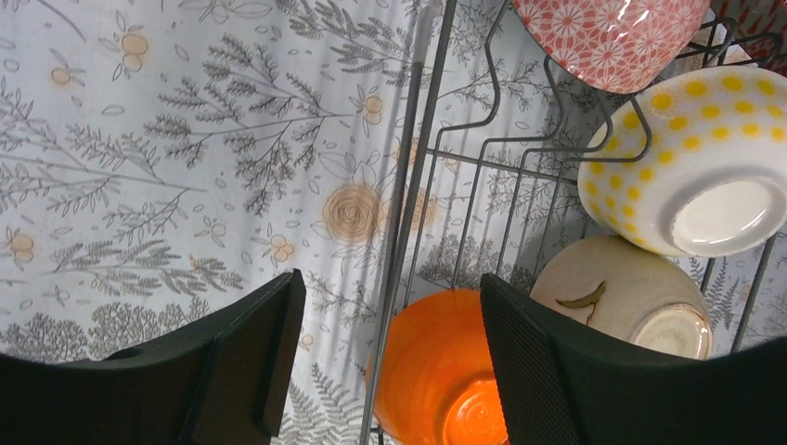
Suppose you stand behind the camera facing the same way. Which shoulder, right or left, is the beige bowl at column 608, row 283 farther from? left
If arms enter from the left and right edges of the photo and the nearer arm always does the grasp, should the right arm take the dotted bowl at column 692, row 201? yes
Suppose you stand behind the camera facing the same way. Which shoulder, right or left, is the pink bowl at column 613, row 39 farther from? left
